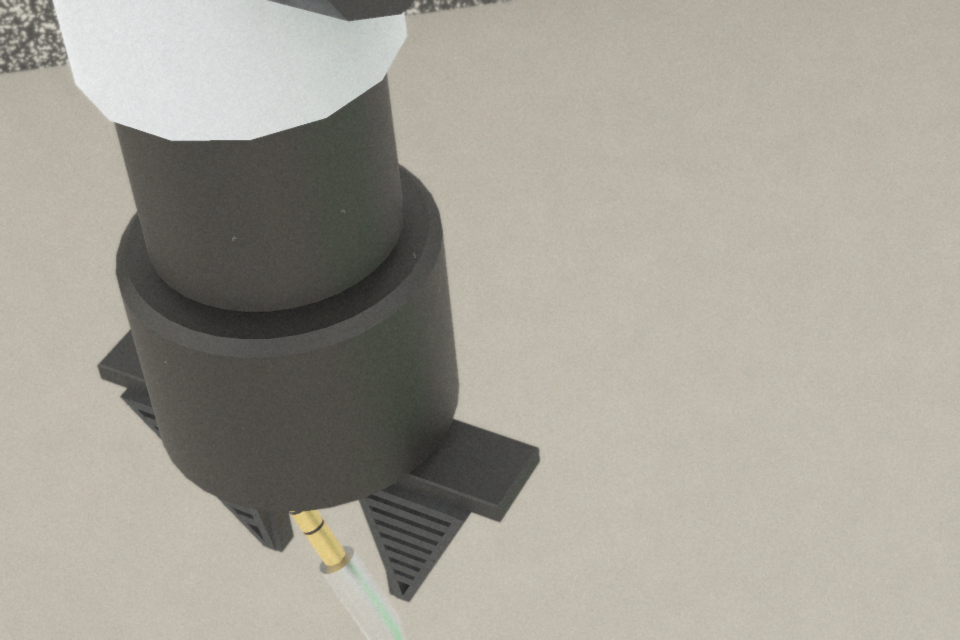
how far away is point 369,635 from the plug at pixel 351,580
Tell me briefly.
It comes to 2.0 cm.
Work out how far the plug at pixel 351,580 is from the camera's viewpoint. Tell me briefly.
48.8 cm from the camera.
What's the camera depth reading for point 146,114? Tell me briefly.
I'd estimate 34.8 cm.
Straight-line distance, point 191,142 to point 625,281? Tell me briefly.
Roughly 183.9 cm.
